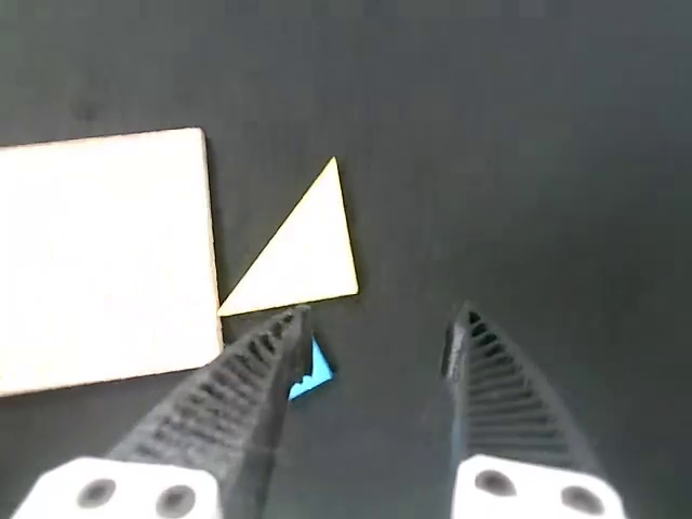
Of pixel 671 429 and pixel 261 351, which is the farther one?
pixel 671 429

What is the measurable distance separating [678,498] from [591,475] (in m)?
0.196

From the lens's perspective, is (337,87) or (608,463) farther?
(337,87)

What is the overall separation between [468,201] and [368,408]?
0.111 meters

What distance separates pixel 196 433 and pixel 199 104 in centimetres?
20.9

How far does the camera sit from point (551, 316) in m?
0.233

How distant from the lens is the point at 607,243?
0.238 meters

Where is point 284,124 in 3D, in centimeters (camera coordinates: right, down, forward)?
(-2.8, -6.6, 25.4)

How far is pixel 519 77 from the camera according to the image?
254 mm

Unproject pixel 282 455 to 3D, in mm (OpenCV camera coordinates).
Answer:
(-26, 94, 227)

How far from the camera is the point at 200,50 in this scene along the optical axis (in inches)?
10.34

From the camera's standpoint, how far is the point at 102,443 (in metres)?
0.233

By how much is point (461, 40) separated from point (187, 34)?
0.145 metres

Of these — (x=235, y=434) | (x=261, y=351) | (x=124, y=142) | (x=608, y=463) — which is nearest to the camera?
(x=235, y=434)

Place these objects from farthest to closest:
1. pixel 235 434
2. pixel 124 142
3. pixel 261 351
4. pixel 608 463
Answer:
pixel 124 142
pixel 608 463
pixel 261 351
pixel 235 434

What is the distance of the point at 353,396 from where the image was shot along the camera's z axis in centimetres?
23.0

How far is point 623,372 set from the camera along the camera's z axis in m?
0.228

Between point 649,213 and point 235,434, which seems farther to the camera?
point 649,213

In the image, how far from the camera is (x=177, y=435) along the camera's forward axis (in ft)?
0.279

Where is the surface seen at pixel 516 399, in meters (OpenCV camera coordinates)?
(0.034, 0.028, 0.094)

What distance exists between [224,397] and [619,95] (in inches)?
9.84

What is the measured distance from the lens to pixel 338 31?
0.261m

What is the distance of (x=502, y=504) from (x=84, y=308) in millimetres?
224
